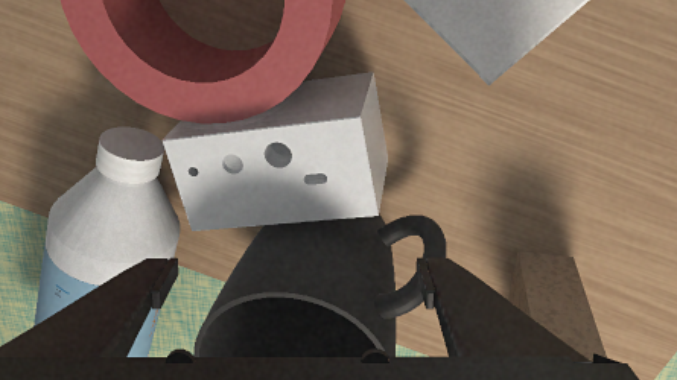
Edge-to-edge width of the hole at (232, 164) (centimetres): 0.9
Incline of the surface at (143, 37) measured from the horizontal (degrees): 90
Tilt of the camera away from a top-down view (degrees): 30
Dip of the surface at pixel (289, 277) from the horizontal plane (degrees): 89
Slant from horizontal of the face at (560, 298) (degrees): 90
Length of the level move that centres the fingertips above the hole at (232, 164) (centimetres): 5.2
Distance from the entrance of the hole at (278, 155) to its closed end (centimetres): 1.2
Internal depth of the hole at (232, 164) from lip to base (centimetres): 0.3
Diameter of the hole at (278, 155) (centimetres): 1.2
